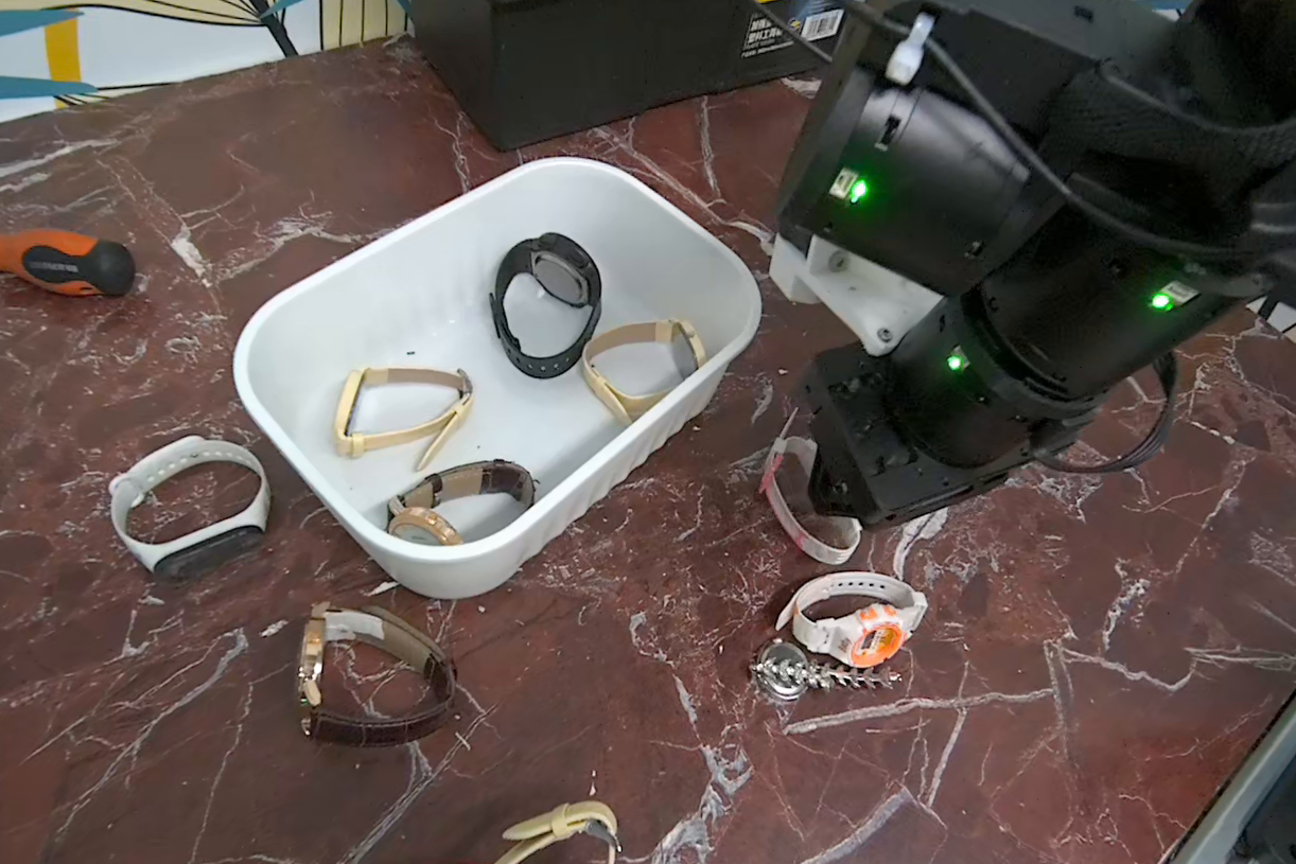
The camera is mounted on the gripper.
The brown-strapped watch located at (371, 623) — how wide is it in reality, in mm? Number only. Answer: 63
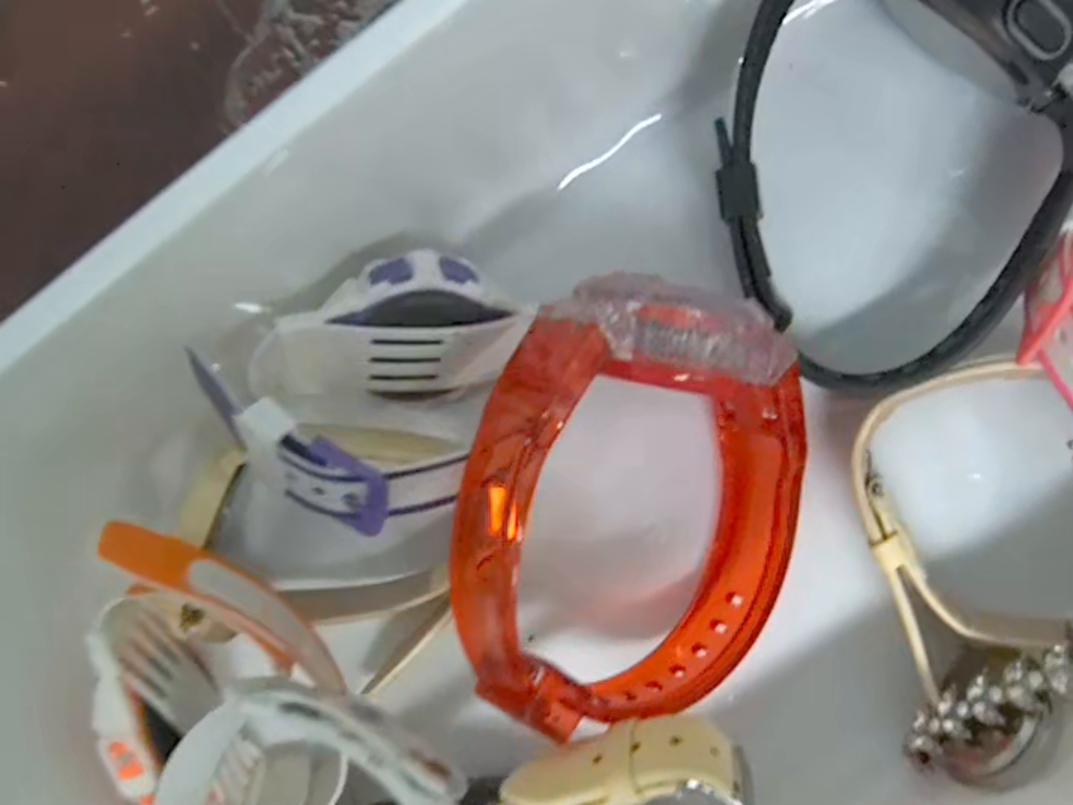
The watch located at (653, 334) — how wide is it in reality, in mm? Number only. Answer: 64
